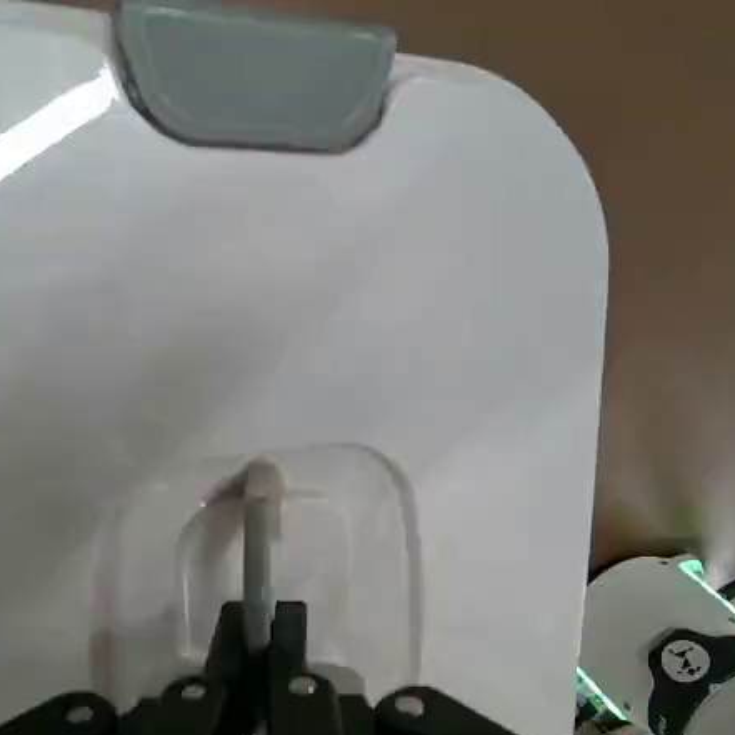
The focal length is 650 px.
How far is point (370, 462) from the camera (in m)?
0.177
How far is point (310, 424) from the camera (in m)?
0.168
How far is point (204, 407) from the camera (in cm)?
15.7
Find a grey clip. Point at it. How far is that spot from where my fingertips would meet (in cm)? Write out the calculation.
Where the fingertips would meet: pixel (268, 629), depth ≈ 15.6 cm
Grey clip: pixel (219, 74), depth ≈ 13.3 cm
Ahead = object depth − fingertip depth = 13.3 − 15.6 = -2.3 cm
Right of the fingertips ≈ -0.9 cm
Down from the fingertips ≈ -12.3 cm
Total distance = √(ahead² + right² + down²) = √((-2.3)² + (-0.9)² + (-12.3)²) = 12.5 cm
